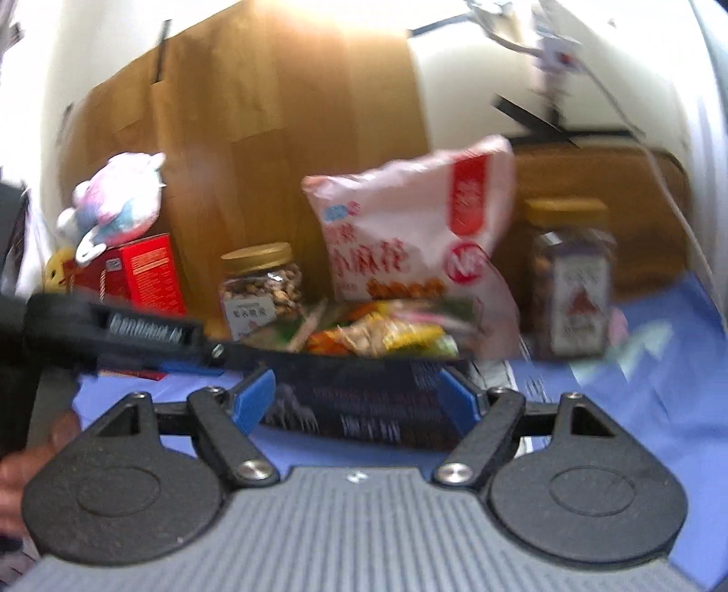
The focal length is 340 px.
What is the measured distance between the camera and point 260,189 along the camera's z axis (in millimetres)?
429

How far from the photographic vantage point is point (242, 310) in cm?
37.7

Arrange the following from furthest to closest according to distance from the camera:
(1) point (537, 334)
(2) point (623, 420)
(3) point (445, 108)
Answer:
1. (3) point (445, 108)
2. (1) point (537, 334)
3. (2) point (623, 420)

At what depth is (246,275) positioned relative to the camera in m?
0.374

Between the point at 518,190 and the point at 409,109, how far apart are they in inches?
6.27

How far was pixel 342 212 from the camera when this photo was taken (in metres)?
0.359

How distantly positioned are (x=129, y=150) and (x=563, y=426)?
65.1 cm

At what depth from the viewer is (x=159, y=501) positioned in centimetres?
4.2

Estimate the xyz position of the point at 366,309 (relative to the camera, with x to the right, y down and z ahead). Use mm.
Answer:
(10, 16, 338)

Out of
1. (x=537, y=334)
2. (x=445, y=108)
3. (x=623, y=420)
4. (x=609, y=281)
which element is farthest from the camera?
(x=445, y=108)

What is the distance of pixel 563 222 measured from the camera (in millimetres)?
274

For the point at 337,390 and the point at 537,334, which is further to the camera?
the point at 537,334

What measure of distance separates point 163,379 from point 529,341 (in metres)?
0.469

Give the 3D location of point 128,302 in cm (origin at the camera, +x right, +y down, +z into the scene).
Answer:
(-30.4, 1.1, 38.1)

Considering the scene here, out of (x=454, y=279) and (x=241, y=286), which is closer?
(x=454, y=279)

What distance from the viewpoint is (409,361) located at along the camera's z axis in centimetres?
21.7

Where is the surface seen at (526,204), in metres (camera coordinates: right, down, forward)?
(0.178, -0.093, 0.315)

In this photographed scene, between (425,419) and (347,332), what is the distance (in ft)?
0.333

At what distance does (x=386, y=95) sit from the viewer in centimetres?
35.7

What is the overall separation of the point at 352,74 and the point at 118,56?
0.504 meters

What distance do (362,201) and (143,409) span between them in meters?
0.308

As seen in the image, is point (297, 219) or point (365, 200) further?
point (297, 219)

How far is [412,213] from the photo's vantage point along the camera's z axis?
33.6 cm
